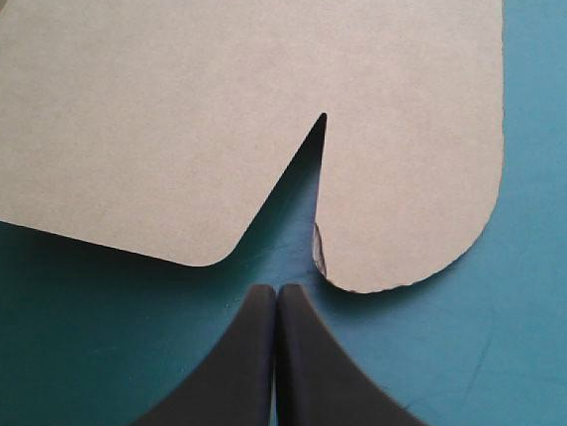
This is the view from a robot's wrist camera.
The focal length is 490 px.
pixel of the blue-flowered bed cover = Not in this picture
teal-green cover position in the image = 509,353
